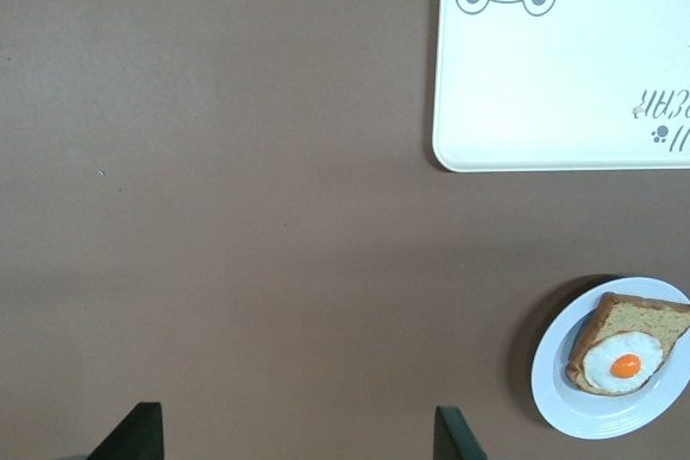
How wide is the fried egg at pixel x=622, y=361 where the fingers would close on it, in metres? Maybe 0.094 metres.
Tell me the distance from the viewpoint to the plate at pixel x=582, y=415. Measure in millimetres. Estimated at 582 millimetres.
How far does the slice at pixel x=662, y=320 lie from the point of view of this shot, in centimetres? 52.9 centimetres from the camera.
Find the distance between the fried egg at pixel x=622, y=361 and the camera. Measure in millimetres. Around 542 millimetres.
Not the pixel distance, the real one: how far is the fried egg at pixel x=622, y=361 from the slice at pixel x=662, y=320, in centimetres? 6.5 centimetres
